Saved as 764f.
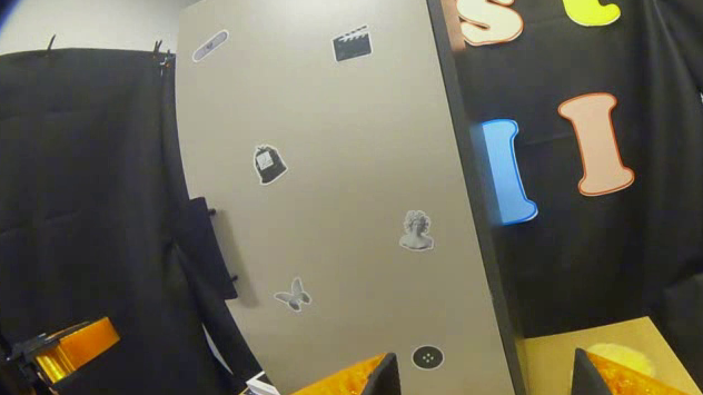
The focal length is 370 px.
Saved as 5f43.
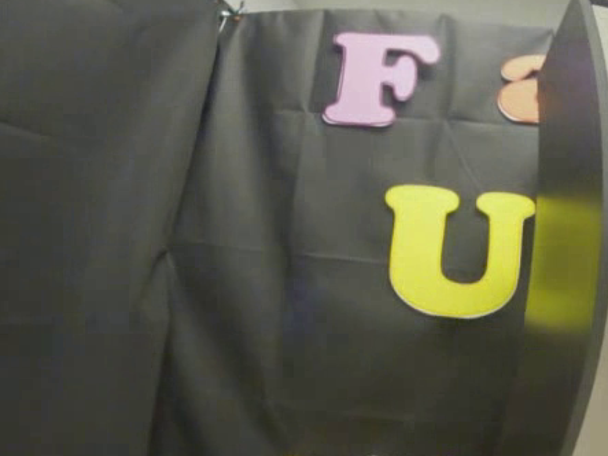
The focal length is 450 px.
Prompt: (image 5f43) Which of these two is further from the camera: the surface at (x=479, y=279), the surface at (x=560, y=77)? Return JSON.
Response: {"result": "surface at (x=479, y=279)"}

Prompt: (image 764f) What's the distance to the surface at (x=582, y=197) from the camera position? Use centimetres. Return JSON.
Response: {"result_cm": 73.7}

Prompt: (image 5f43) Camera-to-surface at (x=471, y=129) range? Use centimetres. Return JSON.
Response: {"result_cm": 111.2}

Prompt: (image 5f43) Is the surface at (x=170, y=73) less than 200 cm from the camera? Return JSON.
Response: {"result": true}

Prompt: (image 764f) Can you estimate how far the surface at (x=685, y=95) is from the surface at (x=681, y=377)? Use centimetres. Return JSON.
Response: {"result_cm": 73.0}

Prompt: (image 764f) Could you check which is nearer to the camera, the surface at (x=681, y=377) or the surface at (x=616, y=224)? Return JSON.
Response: {"result": "surface at (x=681, y=377)"}

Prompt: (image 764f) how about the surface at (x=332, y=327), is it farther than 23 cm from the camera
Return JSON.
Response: {"result": true}

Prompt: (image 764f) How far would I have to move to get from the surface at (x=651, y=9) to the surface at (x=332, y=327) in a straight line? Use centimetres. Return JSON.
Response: {"result_cm": 109.0}

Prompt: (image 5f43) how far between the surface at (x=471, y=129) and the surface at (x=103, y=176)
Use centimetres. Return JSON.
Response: {"result_cm": 94.5}

